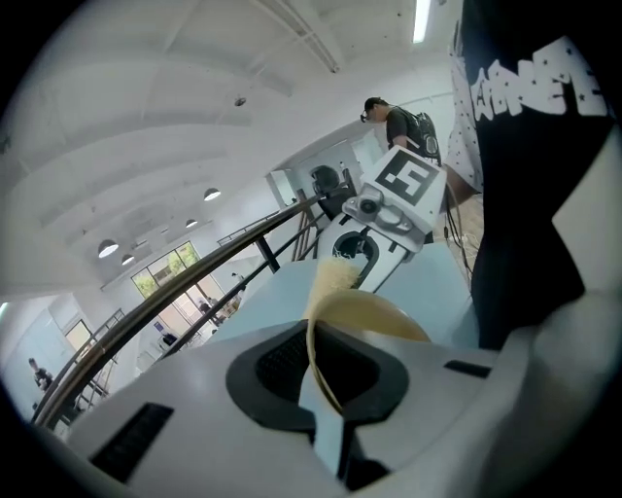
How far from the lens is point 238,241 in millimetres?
789

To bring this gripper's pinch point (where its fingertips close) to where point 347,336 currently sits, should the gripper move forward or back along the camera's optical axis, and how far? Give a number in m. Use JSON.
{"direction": "back", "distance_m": 0.029}

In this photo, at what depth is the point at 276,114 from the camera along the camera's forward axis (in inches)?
122.30

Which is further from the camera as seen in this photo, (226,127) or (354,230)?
(226,127)

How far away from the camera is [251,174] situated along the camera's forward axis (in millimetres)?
4516

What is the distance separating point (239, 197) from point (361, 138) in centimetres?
478.2

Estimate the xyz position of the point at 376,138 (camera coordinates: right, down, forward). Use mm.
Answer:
(2167, -3564, 3862)

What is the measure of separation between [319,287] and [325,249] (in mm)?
54

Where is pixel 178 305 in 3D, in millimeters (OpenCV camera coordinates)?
(-5743, 2516, 4920)

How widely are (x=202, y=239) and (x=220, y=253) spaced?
6.979 meters

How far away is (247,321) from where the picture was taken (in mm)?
523

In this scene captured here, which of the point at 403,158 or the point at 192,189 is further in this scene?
the point at 192,189

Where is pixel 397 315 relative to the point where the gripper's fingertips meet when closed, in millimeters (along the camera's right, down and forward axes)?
(84, 17, 22)

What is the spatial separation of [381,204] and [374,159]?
5.486 meters

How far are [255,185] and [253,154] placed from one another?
1.056 m

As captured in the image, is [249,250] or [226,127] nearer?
[226,127]

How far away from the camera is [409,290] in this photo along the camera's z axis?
0.353 meters

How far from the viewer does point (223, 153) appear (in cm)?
383.7

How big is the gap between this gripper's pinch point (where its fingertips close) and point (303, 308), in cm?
40.0

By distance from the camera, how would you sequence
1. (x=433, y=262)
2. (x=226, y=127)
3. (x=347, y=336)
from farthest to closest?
(x=226, y=127) → (x=433, y=262) → (x=347, y=336)

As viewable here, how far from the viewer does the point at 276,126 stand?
337.7 cm

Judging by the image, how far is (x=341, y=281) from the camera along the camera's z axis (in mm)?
133

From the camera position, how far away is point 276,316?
1.619 feet

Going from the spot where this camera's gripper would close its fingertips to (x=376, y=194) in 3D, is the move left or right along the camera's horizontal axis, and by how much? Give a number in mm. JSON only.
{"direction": "right", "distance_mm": 63}

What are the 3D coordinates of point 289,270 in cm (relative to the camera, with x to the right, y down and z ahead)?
(-11.2, 12.3, 79.5)

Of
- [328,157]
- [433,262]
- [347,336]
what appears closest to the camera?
[347,336]

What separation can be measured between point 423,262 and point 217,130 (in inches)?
189.82
